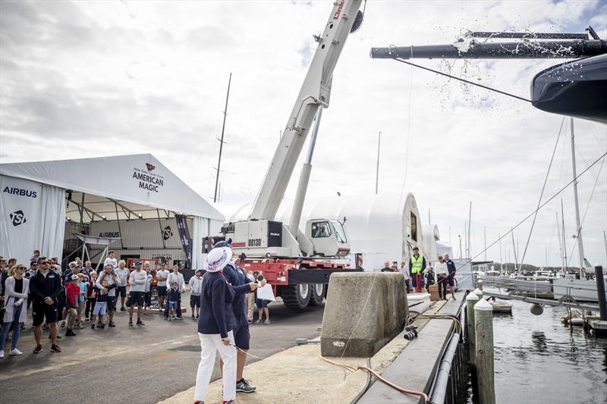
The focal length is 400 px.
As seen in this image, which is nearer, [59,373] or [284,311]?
[59,373]

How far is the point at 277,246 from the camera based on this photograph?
13.2 meters

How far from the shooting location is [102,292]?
427 inches

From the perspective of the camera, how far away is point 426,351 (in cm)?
556

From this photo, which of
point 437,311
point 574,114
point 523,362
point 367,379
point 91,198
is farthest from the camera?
point 91,198

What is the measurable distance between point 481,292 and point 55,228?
1689 cm

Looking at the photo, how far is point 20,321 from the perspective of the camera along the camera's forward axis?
7973mm

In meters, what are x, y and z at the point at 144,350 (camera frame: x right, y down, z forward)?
(-3.23, 3.02, 8.16)

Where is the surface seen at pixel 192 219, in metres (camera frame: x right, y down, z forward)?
(-7.21, 1.13, 26.00)

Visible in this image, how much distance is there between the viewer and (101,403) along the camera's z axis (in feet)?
16.3

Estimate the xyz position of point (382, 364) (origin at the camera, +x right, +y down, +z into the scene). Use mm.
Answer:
(976, 2008, 4938)

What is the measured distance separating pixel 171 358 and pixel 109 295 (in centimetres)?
515

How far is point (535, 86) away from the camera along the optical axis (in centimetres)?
552

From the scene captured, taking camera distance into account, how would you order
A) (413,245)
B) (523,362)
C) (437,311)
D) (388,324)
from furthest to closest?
(413,245)
(523,362)
(437,311)
(388,324)

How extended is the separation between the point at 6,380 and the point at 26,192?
10603 mm

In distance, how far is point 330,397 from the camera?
4188 millimetres

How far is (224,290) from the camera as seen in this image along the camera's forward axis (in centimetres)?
452

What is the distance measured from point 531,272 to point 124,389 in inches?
3041

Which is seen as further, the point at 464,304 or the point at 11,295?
the point at 464,304

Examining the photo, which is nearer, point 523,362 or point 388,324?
point 388,324

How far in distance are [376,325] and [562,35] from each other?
227 inches

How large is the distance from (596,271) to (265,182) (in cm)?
1344

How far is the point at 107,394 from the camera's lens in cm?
531
